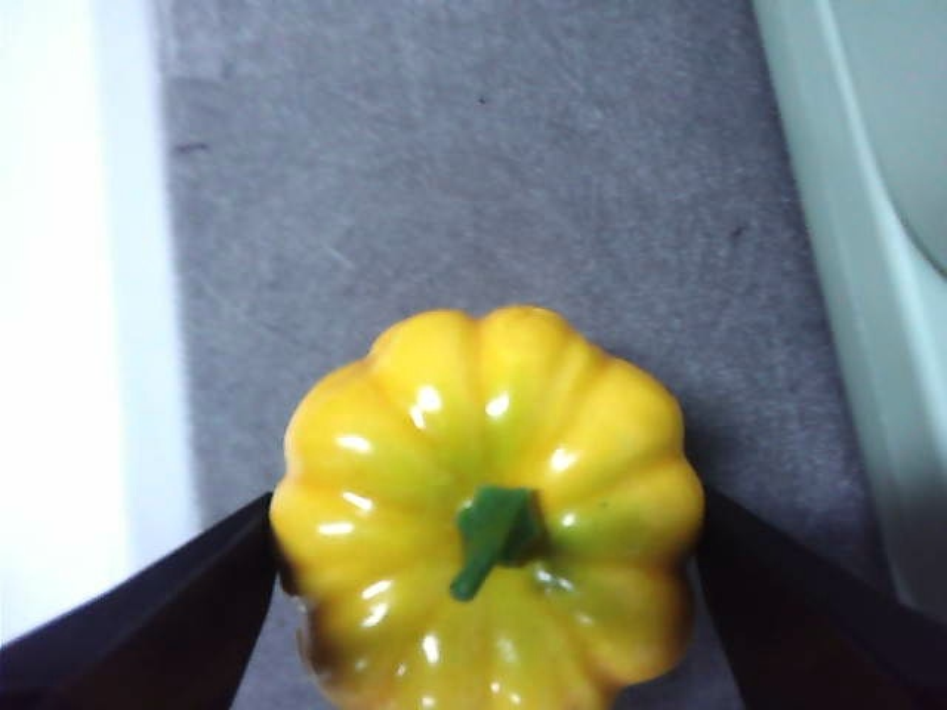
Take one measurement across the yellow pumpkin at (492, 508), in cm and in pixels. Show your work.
Physical size ≈ 6.6 cm
Endpoints: (273, 508), (700, 508)
Apparent size = 700 − 273 = 427 px
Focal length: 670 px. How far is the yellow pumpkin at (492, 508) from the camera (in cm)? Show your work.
Distance from the camera = focal length × physical size ÷ apparent size = 670 × 6.6 ÷ 427 = 10.4 cm
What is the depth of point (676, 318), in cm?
16.2
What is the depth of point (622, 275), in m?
0.164
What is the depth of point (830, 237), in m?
0.127
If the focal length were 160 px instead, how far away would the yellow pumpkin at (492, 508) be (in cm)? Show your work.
Distance from the camera = focal length × physical size ÷ apparent size = 160 × 6.6 ÷ 427 = 2.5 cm
